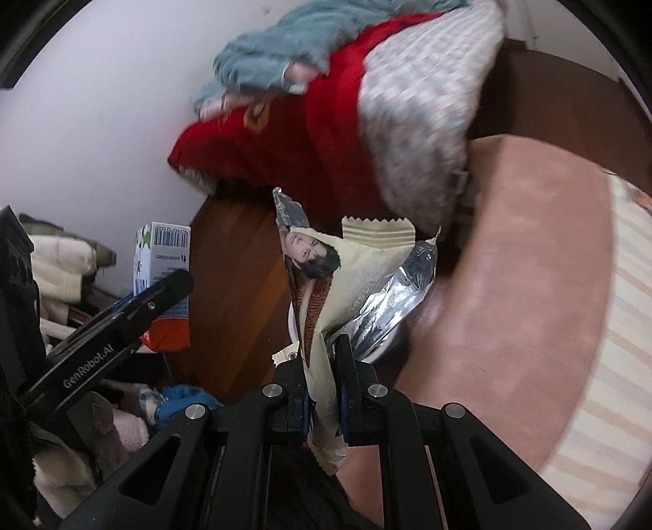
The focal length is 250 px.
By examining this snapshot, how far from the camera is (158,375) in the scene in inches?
29.64

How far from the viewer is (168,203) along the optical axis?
1339 mm

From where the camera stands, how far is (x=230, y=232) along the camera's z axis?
51.68 inches

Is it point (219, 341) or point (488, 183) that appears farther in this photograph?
point (219, 341)

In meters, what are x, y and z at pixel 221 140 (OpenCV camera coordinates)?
(-0.399, -0.531, 0.818)

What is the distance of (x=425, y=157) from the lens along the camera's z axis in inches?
15.51

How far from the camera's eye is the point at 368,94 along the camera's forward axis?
391 mm

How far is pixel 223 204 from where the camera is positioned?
1499mm

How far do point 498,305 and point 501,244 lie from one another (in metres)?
0.074

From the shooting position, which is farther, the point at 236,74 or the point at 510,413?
the point at 236,74

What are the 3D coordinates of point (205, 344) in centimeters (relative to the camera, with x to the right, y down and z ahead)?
(-55.7, 31.6, 106.4)

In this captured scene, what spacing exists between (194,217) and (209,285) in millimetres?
613

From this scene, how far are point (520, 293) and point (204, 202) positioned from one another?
175.9cm

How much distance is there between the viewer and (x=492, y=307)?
0.223 metres

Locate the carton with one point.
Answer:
(163, 261)

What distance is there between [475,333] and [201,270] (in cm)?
138.1

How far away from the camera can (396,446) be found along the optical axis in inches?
2.16

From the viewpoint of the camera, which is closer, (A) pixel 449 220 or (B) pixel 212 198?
(A) pixel 449 220
